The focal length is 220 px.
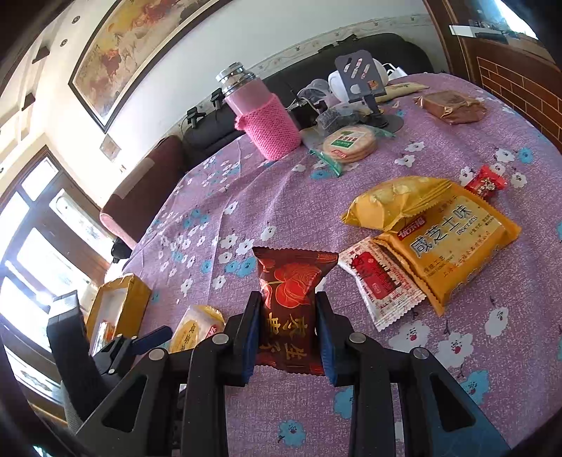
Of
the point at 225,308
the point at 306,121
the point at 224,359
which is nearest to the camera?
the point at 224,359

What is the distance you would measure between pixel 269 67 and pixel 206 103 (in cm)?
57.0

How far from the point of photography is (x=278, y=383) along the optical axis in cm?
13.4

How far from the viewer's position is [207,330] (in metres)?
0.172

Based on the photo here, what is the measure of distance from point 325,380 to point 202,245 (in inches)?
9.87

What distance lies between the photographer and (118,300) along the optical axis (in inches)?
13.90

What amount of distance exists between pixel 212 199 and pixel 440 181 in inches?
13.24

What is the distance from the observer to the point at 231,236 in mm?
276

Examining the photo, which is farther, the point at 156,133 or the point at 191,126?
the point at 156,133

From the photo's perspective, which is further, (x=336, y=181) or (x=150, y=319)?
(x=150, y=319)

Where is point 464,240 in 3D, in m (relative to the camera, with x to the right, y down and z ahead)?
(0.117, -0.001, 0.106)

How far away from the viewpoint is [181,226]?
0.368 meters

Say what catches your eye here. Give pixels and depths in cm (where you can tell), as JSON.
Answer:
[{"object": "small red candy", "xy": [486, 183]}, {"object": "yellow cardboard box", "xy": [117, 302], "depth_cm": 35.3}, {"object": "white-red sachet", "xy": [379, 281], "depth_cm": 13.6}, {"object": "big yellow biscuit bag", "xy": [438, 231], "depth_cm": 12.1}, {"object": "dark red snack packet", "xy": [289, 302], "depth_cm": 9.8}, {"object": "round cracker pack", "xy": [349, 142], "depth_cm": 25.2}]

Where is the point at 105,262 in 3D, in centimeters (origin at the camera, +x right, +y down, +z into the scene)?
(-265.1, 30.1, 232.7)

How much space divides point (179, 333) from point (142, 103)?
211.7 centimetres

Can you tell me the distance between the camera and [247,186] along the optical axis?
34.0 cm

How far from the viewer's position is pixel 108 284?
36.0cm

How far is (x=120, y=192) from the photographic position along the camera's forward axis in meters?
1.098
